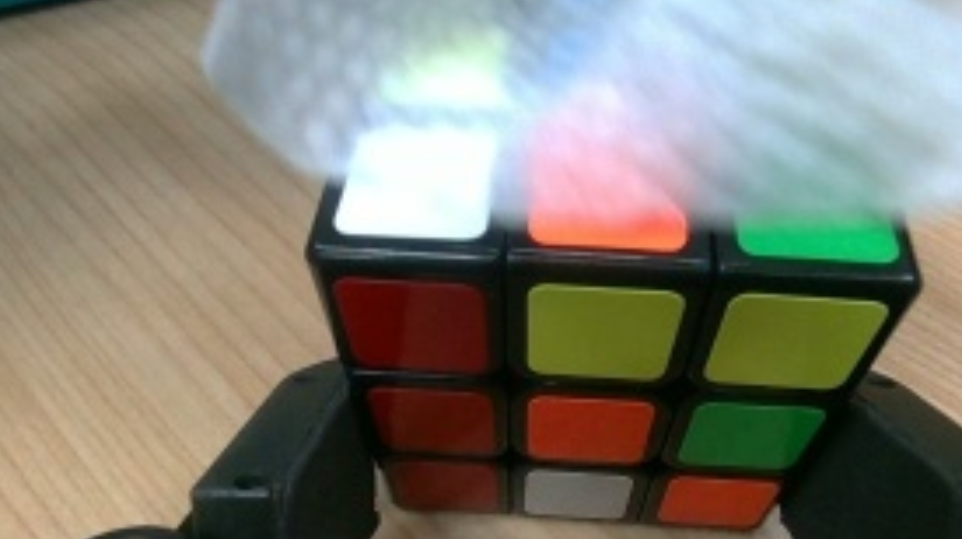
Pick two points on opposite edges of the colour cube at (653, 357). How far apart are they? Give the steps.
Real span ≈ 4.9 cm
Endpoints: (338, 338), (866, 370)
Span in the image = sqrt((866 - 338)^2 + (370 - 338)^2) = 529 px
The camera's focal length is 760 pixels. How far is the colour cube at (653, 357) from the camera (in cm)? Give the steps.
Depth = focal length * real span / span in the image = 760 * 4.9 / 529 = 7.0 cm
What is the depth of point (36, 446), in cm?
12.3
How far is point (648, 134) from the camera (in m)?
0.066
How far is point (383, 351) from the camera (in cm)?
7.3
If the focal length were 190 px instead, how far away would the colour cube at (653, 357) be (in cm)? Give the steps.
Depth = focal length * real span / span in the image = 190 * 4.9 / 529 = 1.8 cm
